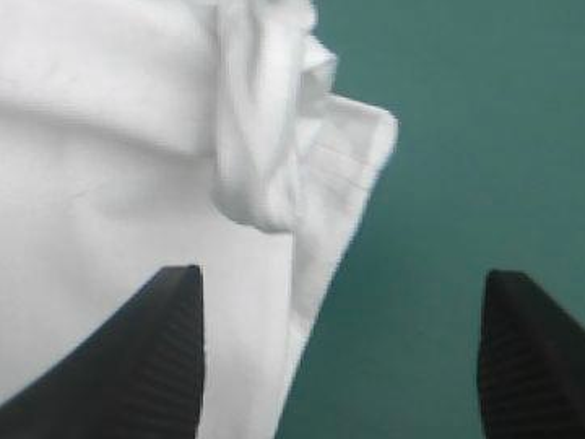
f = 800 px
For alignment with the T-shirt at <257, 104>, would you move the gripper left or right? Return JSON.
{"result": "left"}
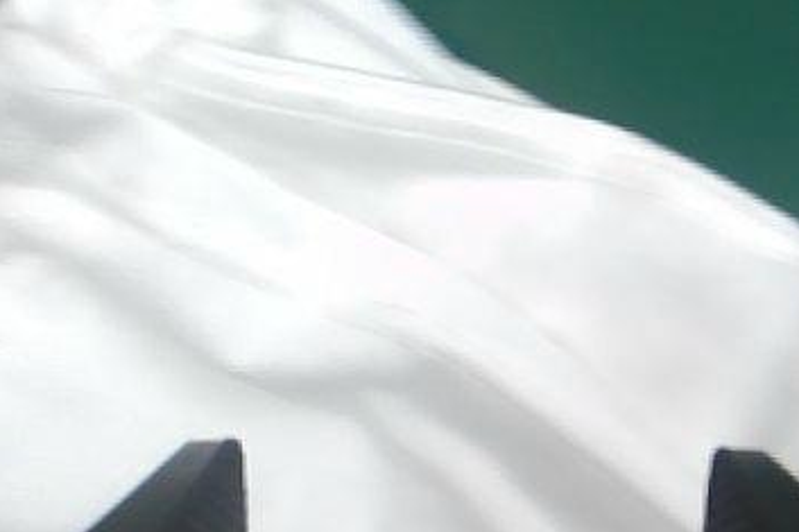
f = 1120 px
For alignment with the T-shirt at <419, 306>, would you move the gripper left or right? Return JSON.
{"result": "left"}
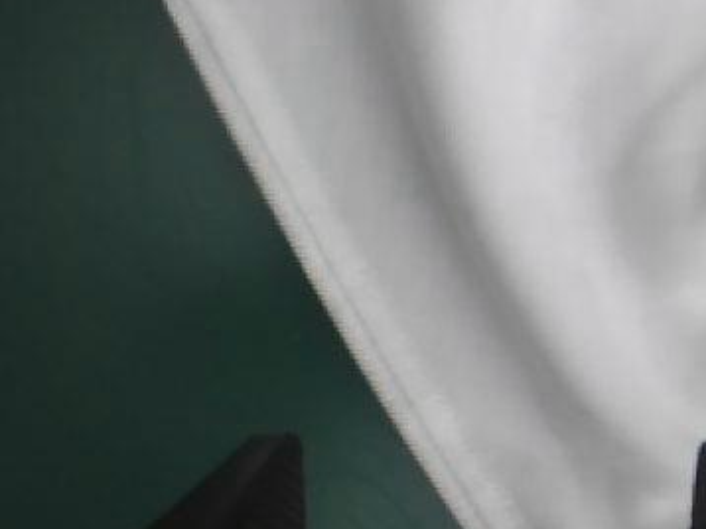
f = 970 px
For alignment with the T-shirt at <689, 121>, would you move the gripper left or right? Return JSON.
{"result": "right"}
